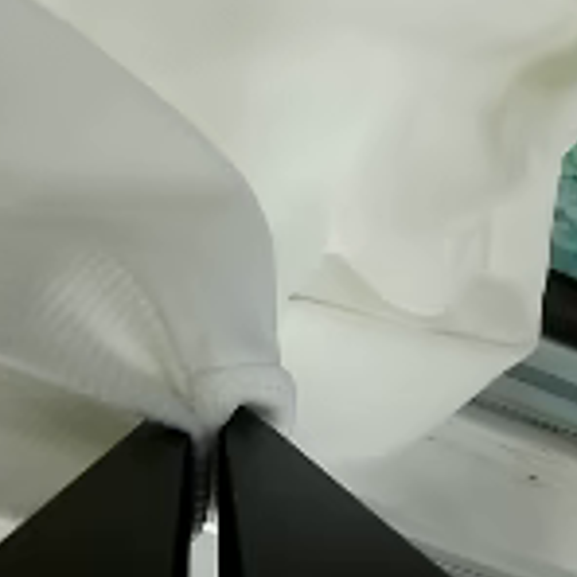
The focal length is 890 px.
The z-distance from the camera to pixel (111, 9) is 27.8 cm.
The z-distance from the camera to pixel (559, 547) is 42.1 cm.
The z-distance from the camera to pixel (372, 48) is 29.3 cm.
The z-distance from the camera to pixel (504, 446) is 39.7 cm.
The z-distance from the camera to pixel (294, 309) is 34.7 cm.
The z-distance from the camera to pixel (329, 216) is 32.4 cm.
